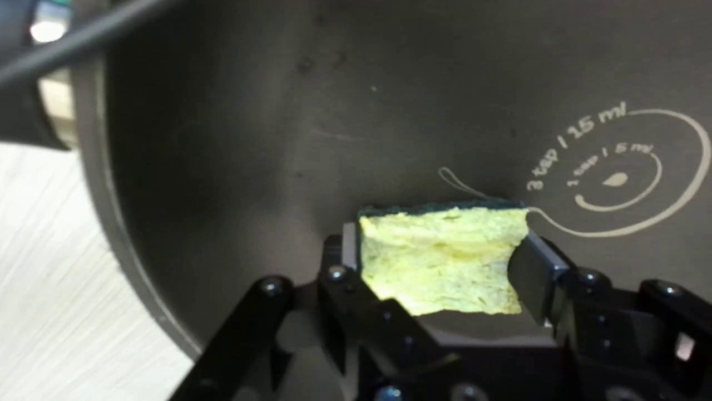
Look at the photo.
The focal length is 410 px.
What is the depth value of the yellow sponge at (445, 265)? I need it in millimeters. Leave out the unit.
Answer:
150
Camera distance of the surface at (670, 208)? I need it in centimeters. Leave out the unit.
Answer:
15.8
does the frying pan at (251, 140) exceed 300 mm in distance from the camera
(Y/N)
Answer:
N.
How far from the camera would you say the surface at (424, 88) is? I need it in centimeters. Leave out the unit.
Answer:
13.5
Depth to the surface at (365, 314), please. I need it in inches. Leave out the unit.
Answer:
3.8
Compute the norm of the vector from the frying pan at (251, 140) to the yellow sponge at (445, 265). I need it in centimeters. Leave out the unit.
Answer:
8.5
